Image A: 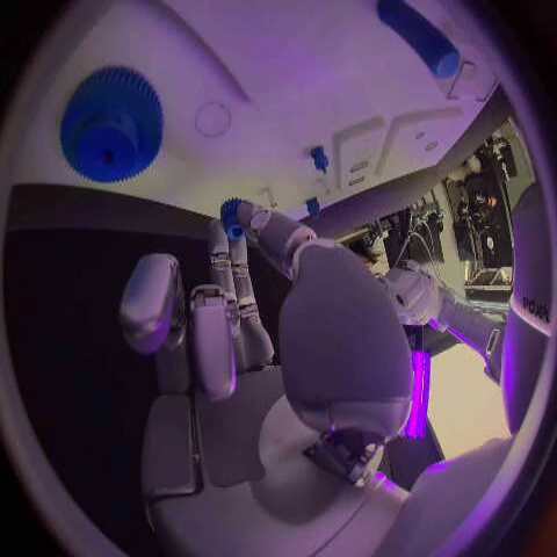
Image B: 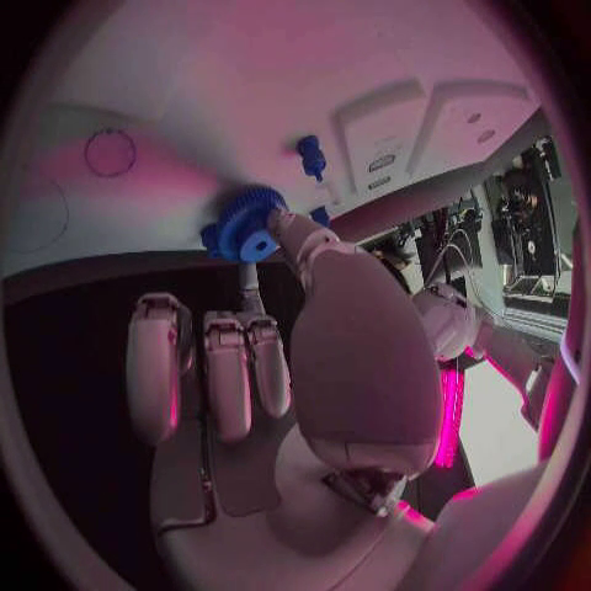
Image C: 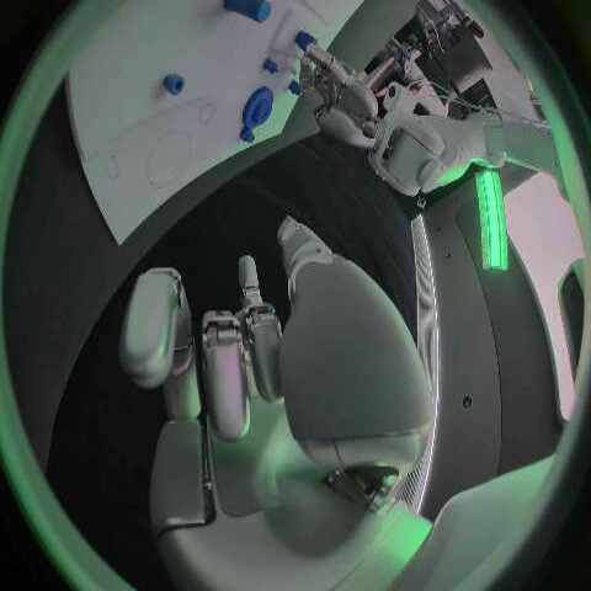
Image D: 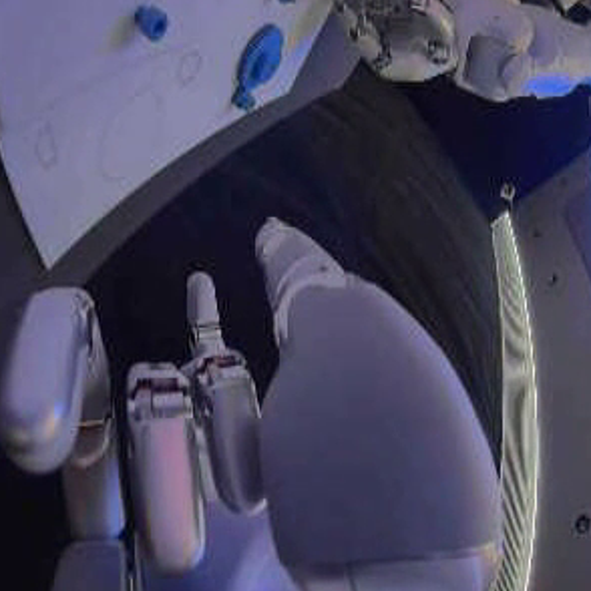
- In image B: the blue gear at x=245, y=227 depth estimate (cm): 12
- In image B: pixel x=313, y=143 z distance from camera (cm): 8
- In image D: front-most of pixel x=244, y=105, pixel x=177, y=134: pixel x=177, y=134
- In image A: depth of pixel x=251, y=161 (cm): 13
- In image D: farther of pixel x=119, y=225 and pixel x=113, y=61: pixel x=119, y=225
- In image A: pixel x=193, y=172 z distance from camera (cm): 11
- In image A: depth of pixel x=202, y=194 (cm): 14
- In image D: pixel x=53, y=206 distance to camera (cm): 13
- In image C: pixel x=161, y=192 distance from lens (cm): 16
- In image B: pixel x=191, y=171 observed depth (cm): 7
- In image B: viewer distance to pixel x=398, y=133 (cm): 8
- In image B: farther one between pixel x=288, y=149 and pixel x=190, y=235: pixel x=190, y=235
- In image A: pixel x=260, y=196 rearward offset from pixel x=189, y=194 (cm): 6
